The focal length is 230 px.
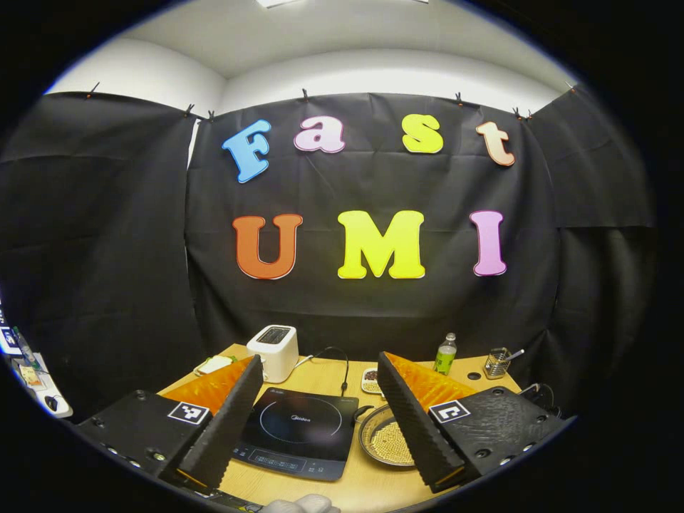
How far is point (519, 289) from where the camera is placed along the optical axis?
0.721 meters

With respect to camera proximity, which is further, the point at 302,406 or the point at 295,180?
the point at 295,180

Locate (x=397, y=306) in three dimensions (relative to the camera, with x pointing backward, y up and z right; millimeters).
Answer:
(-842, -215, 215)

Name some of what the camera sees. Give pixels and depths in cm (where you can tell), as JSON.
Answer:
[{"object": "pot", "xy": [385, 442]}, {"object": "cooktop", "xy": [298, 431], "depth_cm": 35.1}]

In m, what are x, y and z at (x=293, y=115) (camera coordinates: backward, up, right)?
(-0.889, 0.780, -0.216)

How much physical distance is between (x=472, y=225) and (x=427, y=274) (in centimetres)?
29.3

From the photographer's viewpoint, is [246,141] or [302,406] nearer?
[302,406]

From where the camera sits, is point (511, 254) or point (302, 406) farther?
point (511, 254)

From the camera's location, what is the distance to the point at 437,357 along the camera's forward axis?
1.901 ft

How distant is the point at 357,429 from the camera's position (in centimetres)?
37.8

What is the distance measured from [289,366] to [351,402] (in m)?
0.269

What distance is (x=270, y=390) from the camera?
503mm

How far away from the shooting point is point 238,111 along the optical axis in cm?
92.2

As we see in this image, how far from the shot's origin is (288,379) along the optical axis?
62.9cm

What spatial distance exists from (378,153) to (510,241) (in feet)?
2.250

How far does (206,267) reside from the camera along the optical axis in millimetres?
896

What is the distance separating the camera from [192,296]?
2.946 ft

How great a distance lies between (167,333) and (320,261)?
78.6cm
